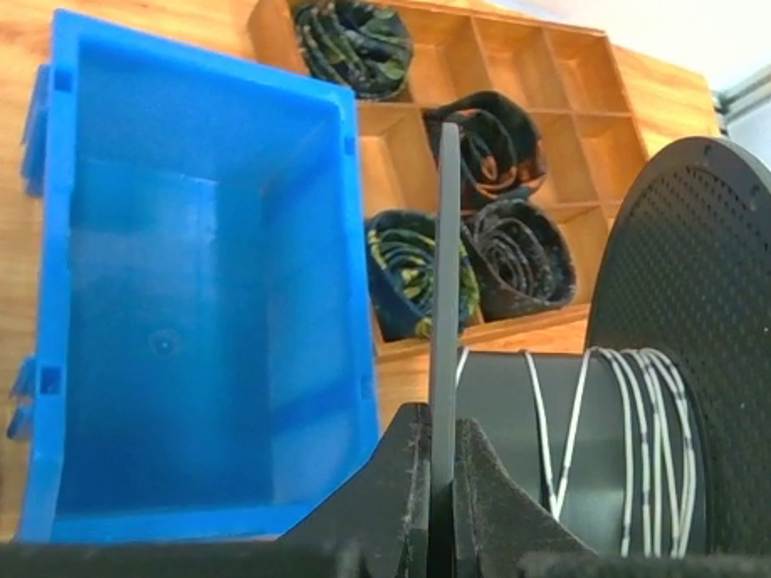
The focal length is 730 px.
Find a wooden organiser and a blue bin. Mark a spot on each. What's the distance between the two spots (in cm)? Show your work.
Wooden organiser: at (545, 63), depth: about 64.3 cm
Blue bin: at (199, 417), depth: about 42.2 cm
Gap across the image: about 37.2 cm
Depth gap = 64.3 - 42.2 = 22.1 cm
Straight-line distance = sqrt(gap across the image^2 + depth gap^2) = sqrt(37.2^2 + 22.1^2) = 43.3 cm
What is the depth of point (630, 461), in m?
0.164
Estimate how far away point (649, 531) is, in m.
0.161
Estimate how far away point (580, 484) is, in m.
0.163
